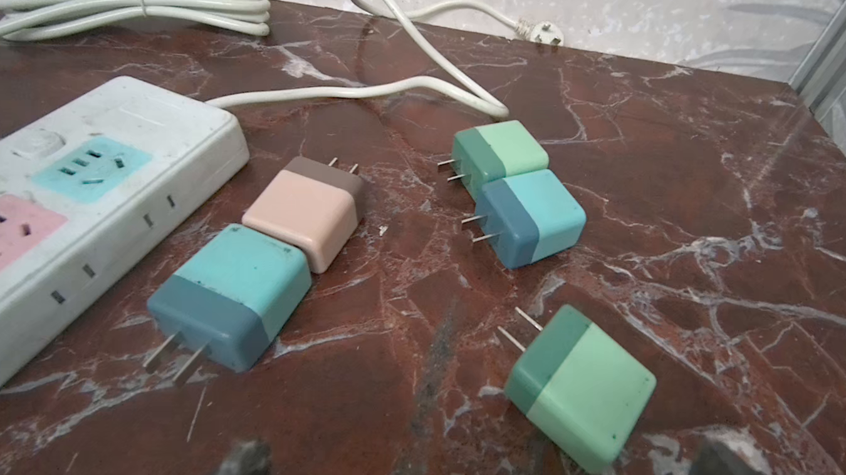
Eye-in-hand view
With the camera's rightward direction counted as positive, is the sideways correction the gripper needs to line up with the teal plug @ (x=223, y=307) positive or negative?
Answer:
negative
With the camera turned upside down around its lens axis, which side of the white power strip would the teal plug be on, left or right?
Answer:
left
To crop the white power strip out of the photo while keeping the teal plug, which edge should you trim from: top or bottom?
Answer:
top
